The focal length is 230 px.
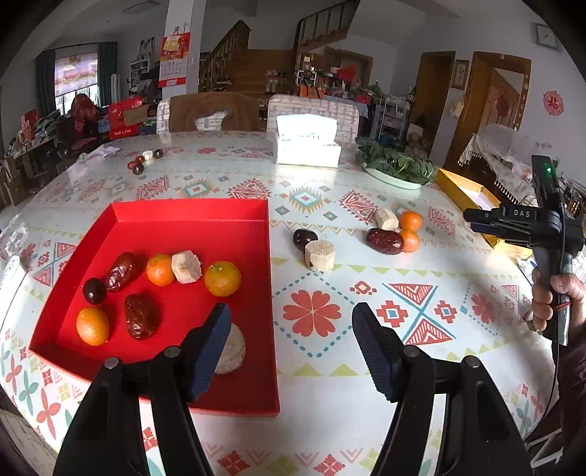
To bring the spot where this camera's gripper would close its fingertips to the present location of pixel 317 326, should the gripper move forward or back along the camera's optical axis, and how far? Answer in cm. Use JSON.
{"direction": "forward", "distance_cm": 6.4}

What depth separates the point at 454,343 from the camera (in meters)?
0.182

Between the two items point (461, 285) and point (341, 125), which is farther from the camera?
point (341, 125)

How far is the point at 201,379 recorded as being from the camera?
0.231ft

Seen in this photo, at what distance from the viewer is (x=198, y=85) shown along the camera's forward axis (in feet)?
6.819

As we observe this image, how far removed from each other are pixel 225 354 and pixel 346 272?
16.2 centimetres

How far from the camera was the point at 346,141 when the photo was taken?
93.0 centimetres

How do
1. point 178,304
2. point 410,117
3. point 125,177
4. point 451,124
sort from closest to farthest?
point 178,304
point 125,177
point 451,124
point 410,117

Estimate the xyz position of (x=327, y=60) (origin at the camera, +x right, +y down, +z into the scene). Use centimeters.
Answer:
(68.4, -358.4, 319.1)

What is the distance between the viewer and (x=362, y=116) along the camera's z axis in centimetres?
250.8

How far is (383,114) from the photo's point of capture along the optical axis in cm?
323.6

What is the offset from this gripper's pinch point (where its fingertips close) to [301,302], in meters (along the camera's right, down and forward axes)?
(0.009, 0.018, 0.082)

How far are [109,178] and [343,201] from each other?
514 mm

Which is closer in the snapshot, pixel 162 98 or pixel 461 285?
pixel 461 285

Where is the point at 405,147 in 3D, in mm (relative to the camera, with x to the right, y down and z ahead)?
(1941, -1721, 3254)

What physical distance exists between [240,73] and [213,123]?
3.273 m

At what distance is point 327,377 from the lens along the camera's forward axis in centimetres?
15.8

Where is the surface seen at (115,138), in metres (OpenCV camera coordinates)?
(-2.087, -1.285, 1.808)

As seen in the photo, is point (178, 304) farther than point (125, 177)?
No

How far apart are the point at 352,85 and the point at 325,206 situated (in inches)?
122.80

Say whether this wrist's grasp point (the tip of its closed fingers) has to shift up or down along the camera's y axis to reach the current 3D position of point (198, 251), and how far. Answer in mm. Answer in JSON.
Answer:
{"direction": "up", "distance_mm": 30}

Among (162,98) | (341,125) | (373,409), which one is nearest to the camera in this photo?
(373,409)

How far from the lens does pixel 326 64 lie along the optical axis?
2559 mm

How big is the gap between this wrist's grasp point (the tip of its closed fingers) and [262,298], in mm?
83

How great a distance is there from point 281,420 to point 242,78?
163.85 inches

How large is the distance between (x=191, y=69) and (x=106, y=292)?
279.5cm

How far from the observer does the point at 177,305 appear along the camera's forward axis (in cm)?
18.5
